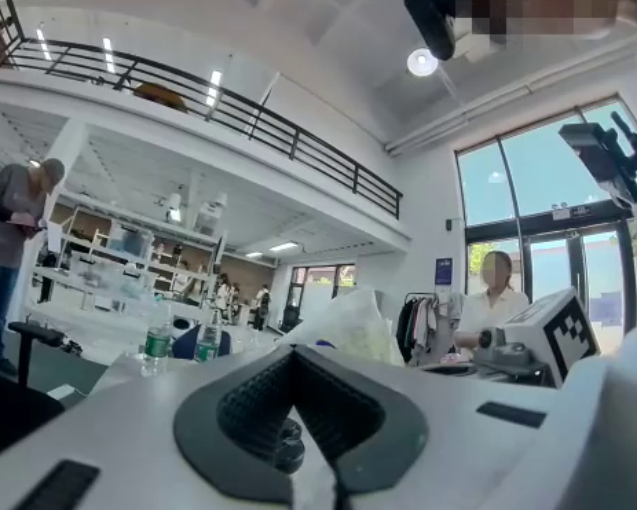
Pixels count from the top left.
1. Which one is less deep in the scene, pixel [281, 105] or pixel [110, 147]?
pixel [110, 147]
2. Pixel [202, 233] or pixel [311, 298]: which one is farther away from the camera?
pixel [311, 298]
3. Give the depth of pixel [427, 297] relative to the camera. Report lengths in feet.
about 10.6 feet
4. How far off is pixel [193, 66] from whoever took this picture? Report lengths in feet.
about 10.0 feet
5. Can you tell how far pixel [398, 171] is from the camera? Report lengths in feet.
about 14.6 feet
